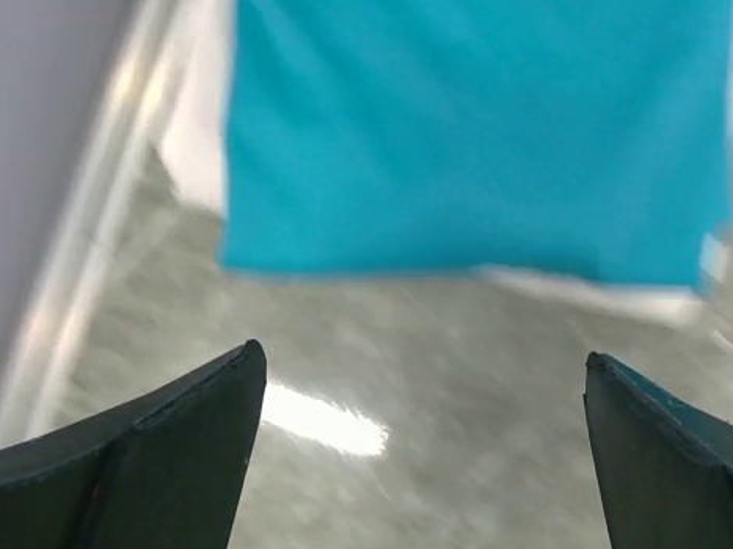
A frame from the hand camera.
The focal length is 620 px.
Question: Left of the end effector or right of it, where's the teal cloth located at (470,90)?
Answer: It's right for the teal cloth located at (470,90).

Question: How far ahead along the tool axis is the teal cloth located at (470,90) from the TCP?
Answer: Approximately 15.6 centimeters.

